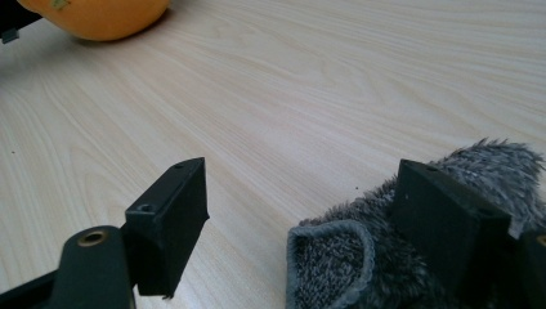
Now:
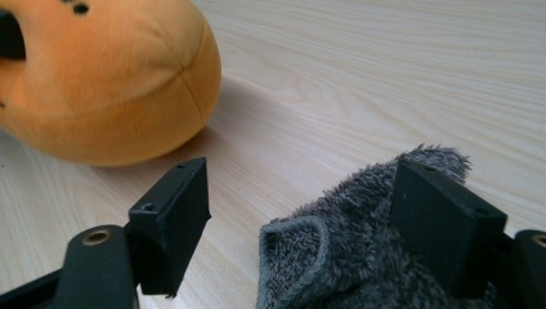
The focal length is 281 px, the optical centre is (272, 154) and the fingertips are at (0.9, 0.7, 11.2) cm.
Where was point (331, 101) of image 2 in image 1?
[362, 86]
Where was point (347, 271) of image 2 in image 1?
[395, 288]
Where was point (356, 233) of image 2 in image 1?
[400, 240]
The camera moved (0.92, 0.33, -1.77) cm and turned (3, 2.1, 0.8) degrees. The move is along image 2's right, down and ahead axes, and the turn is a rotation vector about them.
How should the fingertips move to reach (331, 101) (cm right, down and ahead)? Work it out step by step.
Match in image 1: (362, 86)
Lens distortion: small
Without the rotation = (362, 86) rotated by (-3, -2.1, -0.8) degrees = (349, 101)
Shift in x = 349 - 331 = 18 px
Pixels from centre = 349 - 272 = 77 px
Depth = (focal length * move right - pixels from centre * move ahead) / shift = (281 * 0.92 - 77 * (-1.77)) / 18 = (258.52 - (-136.29)) / 18 = 394.81 / 18 = 21.9 cm
Right of the camera = (x - centre x) * depth / focal length = (331 - 272) * 21.9 / 281 = 4.6 cm
Down from the camera = (y - centre y) * depth / focal length = (101 - 154) * 21.9 / 281 = -4.1 cm
Offset = (right, down, depth) - fingertips = (4.6, -4.1, 21.9) - (0.9, 0.7, 11.2) = (3.7, -4.8, 10.7) cm
Between the fingers? no
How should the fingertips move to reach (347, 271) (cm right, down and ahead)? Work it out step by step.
Match in image 1: (395, 288)
Lens distortion: small
Without the rotation = (395, 288) rotated by (-3, -2.1, -0.8) degrees = (388, 303)
Shift in x = 388 - 347 = 41 px
Pixels from centre = 388 - 272 = 116 px
Depth = (focal length * move right - pixels from centre * move ahead) / shift = (281 * 0.92 - 116 * (-1.77)) / 41 = (258.52 - (-205.32)) / 41 = 463.84 / 41 = 11.3 cm
Right of the camera = (x - centre x) * depth / focal length = (347 - 272) * 11.3 / 281 = 3.0 cm
Down from the camera = (y - centre y) * depth / focal length = (271 - 154) * 11.3 / 281 = 4.7 cm
Offset = (right, down, depth) - fingertips = (3.0, 4.7, 11.3) - (0.9, 0.7, 11.2) = (2.1, 4.0, 0.1) cm
Between the fingers? no
